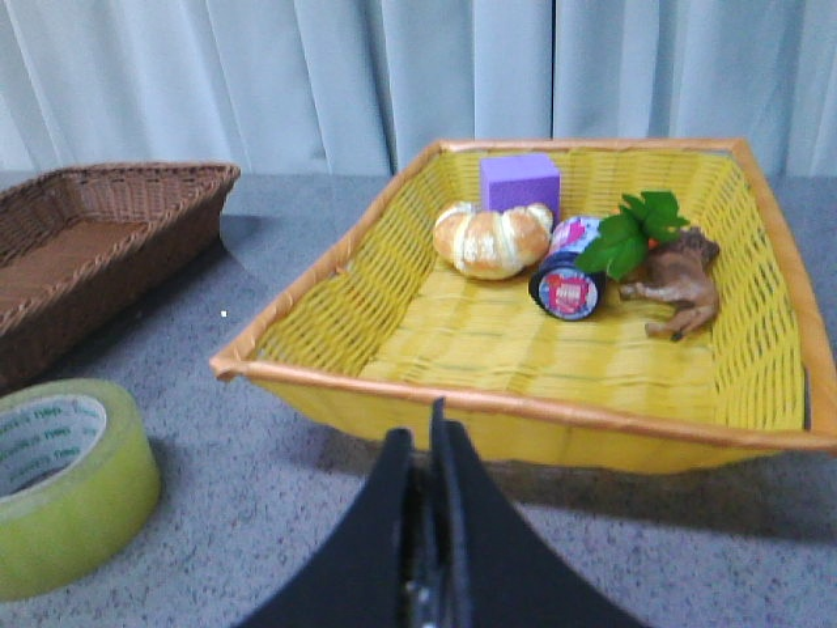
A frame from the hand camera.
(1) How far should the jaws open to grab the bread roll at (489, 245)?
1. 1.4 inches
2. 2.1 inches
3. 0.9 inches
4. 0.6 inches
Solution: 2. 2.1 inches
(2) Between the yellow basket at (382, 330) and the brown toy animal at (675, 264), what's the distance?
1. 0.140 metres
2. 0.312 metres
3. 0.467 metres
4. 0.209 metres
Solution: 4. 0.209 metres
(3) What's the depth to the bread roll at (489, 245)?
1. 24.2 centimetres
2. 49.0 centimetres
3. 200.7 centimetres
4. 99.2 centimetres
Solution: 2. 49.0 centimetres
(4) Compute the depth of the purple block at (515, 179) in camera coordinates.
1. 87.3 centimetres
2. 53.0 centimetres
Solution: 2. 53.0 centimetres
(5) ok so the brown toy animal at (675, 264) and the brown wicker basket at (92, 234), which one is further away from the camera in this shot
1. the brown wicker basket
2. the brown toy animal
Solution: 1. the brown wicker basket
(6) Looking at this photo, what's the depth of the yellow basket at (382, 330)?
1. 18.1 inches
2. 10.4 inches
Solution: 1. 18.1 inches
